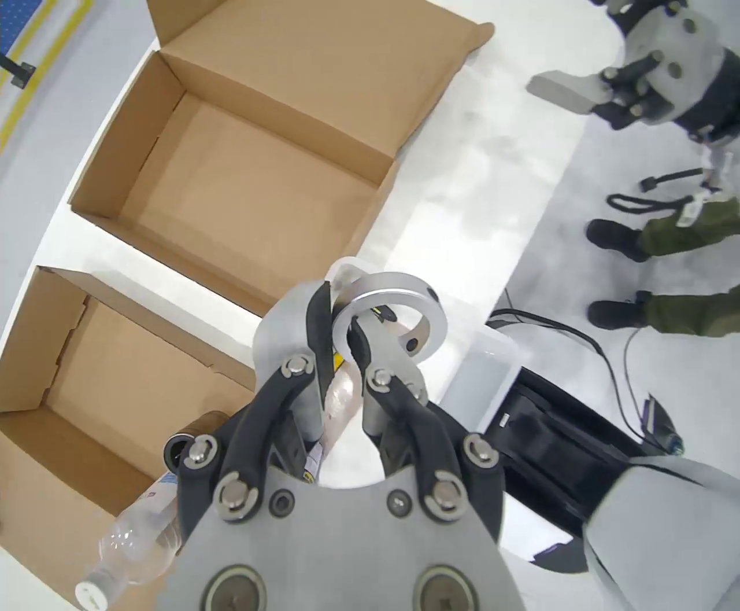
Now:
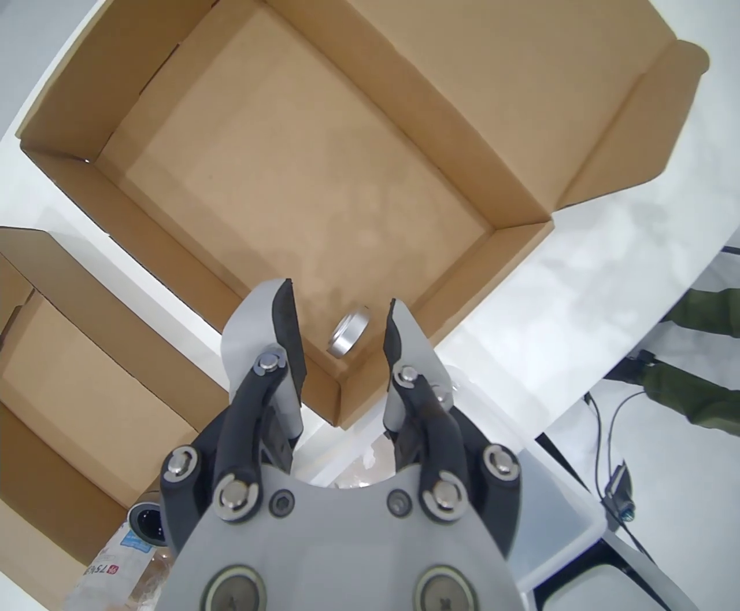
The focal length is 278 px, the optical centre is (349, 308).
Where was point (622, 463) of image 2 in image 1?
[648, 396]
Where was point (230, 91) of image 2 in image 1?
[194, 155]
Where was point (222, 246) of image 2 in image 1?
[207, 250]
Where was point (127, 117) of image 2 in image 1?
[134, 187]
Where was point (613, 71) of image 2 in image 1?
[422, 65]
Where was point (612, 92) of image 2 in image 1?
[422, 78]
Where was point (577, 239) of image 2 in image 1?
[447, 178]
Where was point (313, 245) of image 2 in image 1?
[266, 233]
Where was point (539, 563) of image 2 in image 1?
[484, 407]
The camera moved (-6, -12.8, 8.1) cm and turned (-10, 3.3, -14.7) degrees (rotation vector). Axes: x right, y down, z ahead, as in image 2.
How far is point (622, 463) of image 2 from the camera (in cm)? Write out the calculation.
Match in image 1: (648, 396)
Lens distortion: too large to triangulate
Depth by eye: about 73.4 cm
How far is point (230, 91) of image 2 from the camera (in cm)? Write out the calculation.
Match in image 1: (194, 155)
Lens distortion: too large to triangulate
Depth by eye: about 22.3 cm
